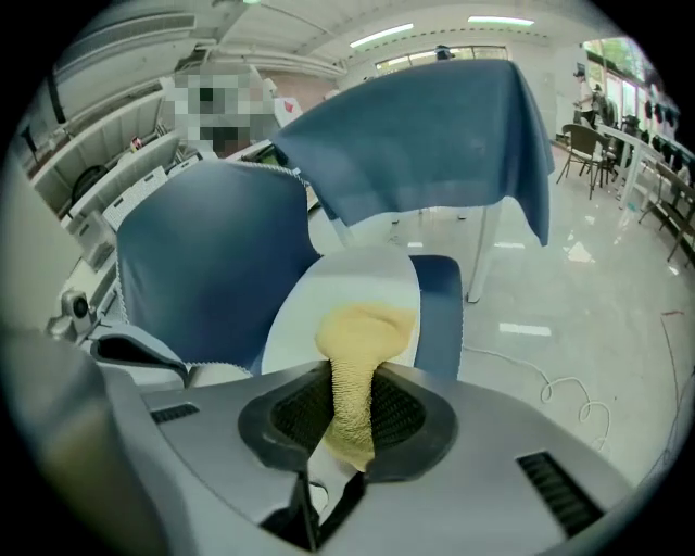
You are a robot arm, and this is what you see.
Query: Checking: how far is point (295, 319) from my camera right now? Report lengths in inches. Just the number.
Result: 13.2
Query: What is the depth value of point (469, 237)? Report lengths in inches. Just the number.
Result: 34.2
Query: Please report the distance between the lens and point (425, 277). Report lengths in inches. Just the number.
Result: 11.9
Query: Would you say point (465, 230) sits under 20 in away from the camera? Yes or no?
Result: no
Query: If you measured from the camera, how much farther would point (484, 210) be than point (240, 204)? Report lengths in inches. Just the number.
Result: 1.9
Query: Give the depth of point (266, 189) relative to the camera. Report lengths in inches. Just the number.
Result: 13.0
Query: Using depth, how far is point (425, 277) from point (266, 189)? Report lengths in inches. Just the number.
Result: 15.7
